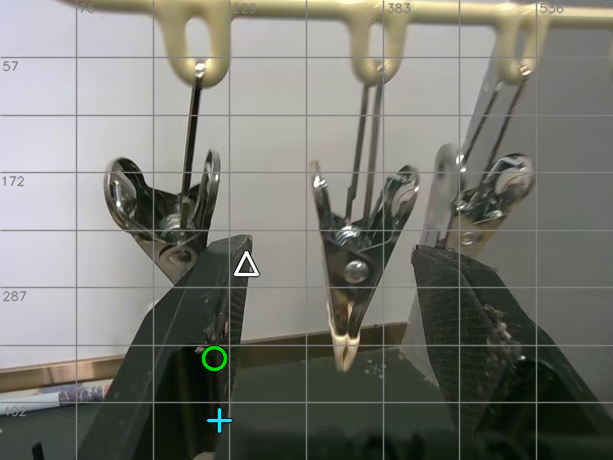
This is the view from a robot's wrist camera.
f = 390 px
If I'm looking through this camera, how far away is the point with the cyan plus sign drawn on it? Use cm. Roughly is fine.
7 cm.
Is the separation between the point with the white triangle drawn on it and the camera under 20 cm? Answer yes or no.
Yes.
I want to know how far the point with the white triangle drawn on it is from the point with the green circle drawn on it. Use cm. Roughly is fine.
3 cm.
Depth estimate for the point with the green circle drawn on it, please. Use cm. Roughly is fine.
6 cm.
